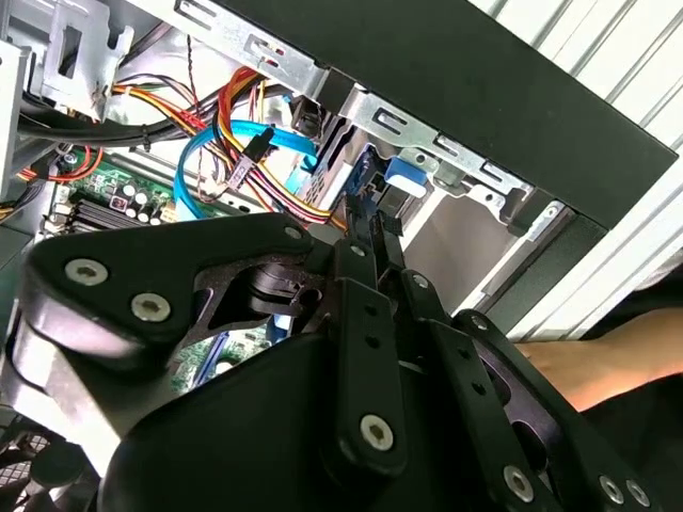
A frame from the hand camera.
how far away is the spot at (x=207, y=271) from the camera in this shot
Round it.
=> around 8 centimetres
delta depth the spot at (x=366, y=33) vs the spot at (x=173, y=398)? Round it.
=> around 6 centimetres
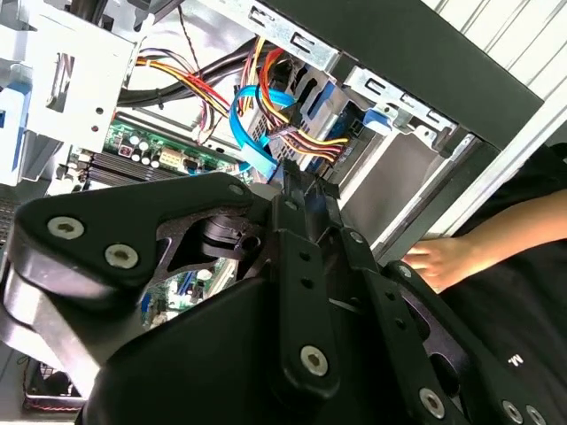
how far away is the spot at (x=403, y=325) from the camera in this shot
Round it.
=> around 9 centimetres
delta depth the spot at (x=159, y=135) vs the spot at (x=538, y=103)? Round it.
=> around 13 centimetres
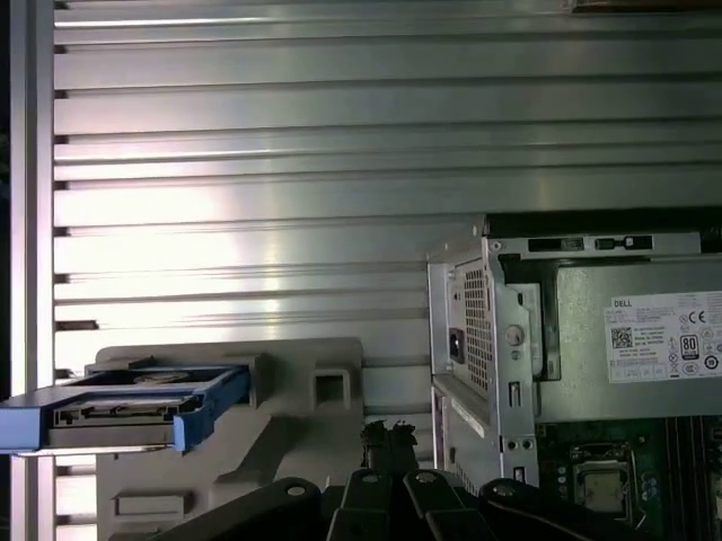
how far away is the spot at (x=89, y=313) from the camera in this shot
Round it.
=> around 37 centimetres
